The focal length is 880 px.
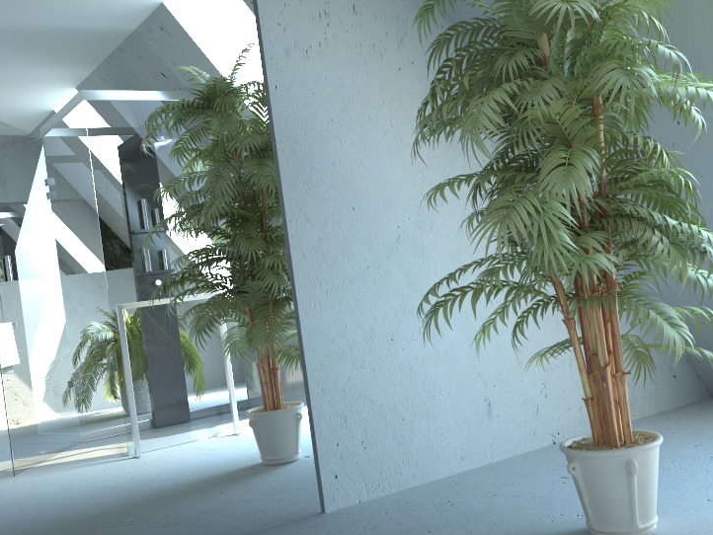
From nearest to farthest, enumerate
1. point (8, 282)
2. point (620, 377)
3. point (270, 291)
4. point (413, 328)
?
point (620, 377) → point (8, 282) → point (270, 291) → point (413, 328)

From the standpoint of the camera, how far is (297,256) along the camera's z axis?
3161 mm

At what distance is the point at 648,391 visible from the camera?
408cm

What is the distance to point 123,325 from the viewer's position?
283cm

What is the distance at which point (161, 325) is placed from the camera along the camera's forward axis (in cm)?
289

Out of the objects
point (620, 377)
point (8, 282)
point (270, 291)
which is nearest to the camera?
point (620, 377)

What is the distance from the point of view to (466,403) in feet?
11.5

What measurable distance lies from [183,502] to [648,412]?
227 cm

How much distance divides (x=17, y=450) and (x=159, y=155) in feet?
3.37

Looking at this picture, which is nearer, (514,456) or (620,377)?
(620,377)

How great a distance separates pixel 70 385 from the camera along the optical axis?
2.72 meters

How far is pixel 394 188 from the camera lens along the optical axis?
3.41 m

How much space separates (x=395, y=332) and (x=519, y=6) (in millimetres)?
1422

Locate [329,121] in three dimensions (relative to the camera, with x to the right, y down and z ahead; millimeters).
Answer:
(-101, -546, 3281)

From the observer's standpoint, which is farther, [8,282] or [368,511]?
[368,511]

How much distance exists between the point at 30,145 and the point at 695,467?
2.45 meters

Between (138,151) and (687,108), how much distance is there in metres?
1.71

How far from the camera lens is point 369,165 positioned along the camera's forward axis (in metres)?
3.36

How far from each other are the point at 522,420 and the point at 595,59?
1828mm

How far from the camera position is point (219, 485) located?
295 centimetres

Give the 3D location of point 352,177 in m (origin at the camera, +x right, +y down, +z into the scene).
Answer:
(-0.02, -0.34, 3.31)

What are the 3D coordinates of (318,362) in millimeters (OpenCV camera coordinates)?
(-136, 343, 3167)
